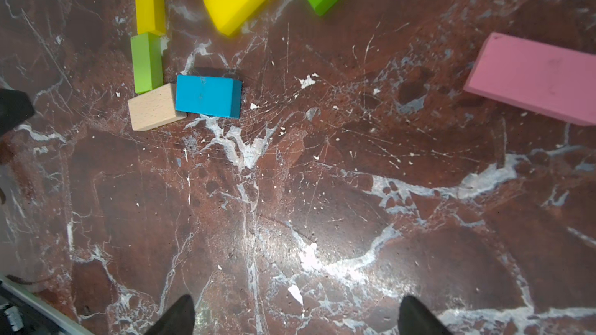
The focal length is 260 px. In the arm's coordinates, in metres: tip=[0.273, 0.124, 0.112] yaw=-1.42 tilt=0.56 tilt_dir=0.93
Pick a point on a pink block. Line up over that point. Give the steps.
Pink block: at (550, 79)
Going straight down, the gripper lands at: (355, 220)
Error right in the picture ≈ 0.100 m
Error up in the picture ≈ 0.086 m
Picture right, in the arm's axes = (cos(yaw), sin(yaw)) = (cos(-1.42), sin(-1.42)) = (0.150, -0.989)
Picture up, in the arm's axes = (-sin(yaw), cos(yaw)) = (0.989, 0.150)
Move = error right × picture right + error up × picture up = 0.100 × (0.150, -0.989) + 0.086 × (0.989, 0.150) = (0.100, -0.086) m
New position = tip + move = (0.273, 0.124) + (0.100, -0.086) = (0.373, 0.038) m
Distance to move = √(0.100² + (-0.086)²) = 0.132 m
Lined up already (within 0.02 m)? 0.132 ≥ 0.02, so no
